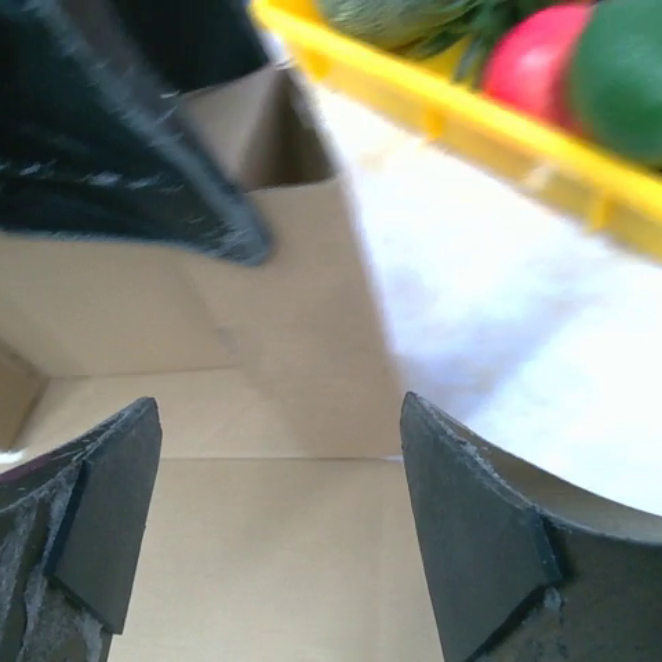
**If the camera swivels sideways, in which direction, right or left, is the green fruit located at (x=651, y=79) lost before it is ever centred?
Options: left | right**
left

**Suppose the photo fades out column by column, beginning on the left. Is the yellow tray located at (x=661, y=217) gone before the middle of the picture?
Options: no | yes**
no

